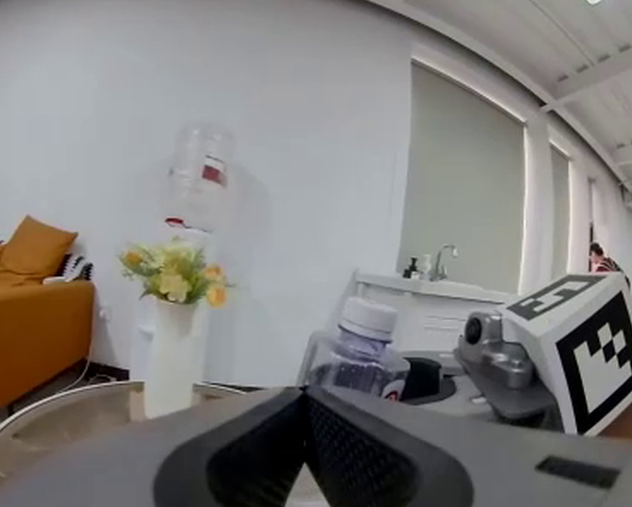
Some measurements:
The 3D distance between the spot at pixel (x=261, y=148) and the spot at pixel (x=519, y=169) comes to 2360 millimetres.
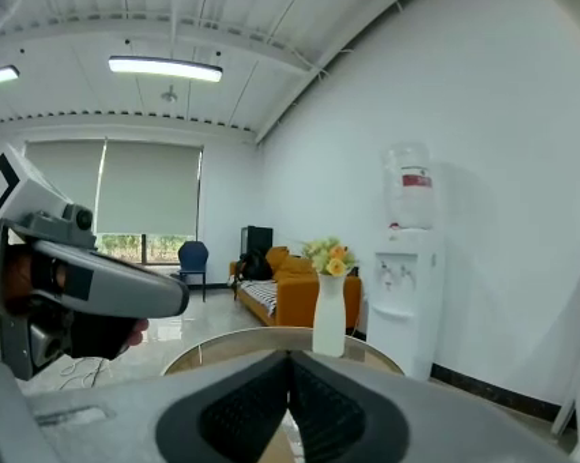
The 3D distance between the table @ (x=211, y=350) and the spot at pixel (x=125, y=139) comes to 4027 millimetres.
